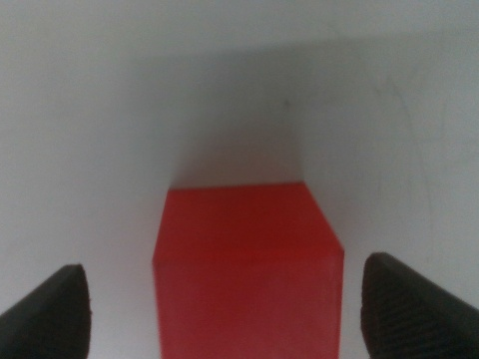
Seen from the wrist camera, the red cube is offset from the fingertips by 0.5 cm to the right.
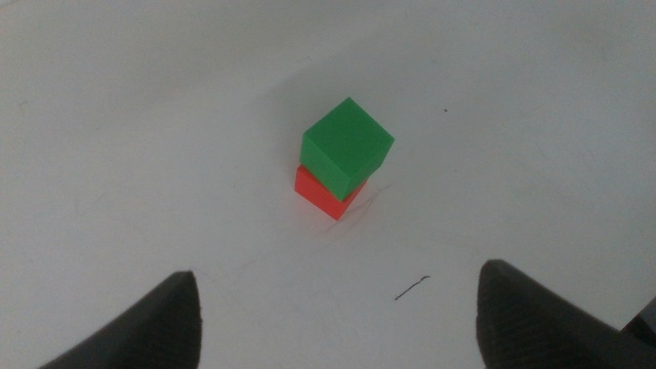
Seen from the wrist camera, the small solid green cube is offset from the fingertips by 1.1 cm to the right.
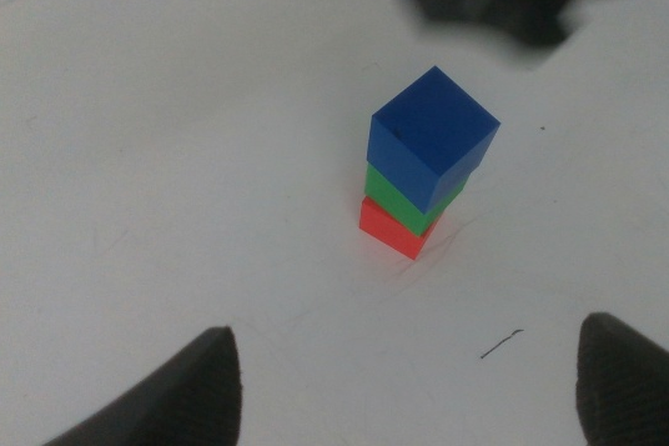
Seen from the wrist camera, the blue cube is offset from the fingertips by 1.7 cm to the right.
